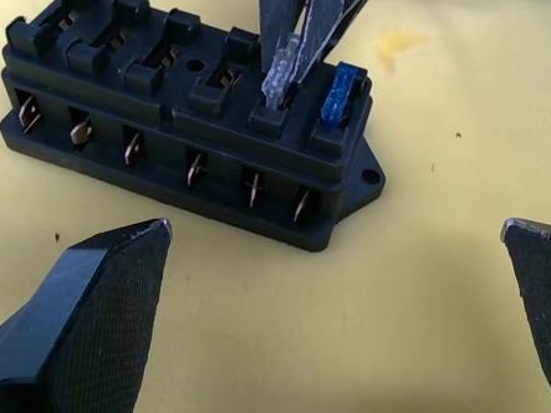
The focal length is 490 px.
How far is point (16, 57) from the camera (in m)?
0.118
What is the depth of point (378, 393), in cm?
10.4
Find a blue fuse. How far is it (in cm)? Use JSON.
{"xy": [335, 103], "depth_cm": 10.8}
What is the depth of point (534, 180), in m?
0.142
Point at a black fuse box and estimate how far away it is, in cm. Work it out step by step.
Position in the image: (138, 97)
Endpoints: (4, 49), (384, 176)
Span in the image = sqrt((384 - 4)**2 + (176 - 49)**2) = 401 px
Physical span ~ 10.2 cm
Distance = focal length * physical span / span in the image = 490 * 10.2 / 401 = 12.5 cm
